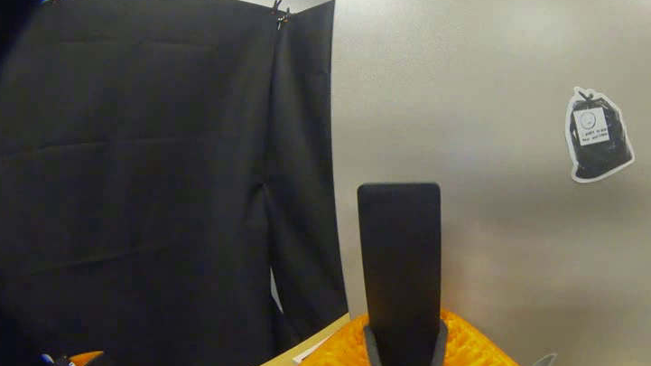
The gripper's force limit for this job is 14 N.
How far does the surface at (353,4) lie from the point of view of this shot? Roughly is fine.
155 mm
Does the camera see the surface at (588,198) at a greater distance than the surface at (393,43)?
nope
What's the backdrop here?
A black cloth and a pale grey panel
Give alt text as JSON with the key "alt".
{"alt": "A black upright piece with shiny orange material at its base, in front of a pale grey panel with a sticker and a black cloth"}
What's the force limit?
The force limit is 14 N.
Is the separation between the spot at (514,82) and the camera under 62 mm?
nope
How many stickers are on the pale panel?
One
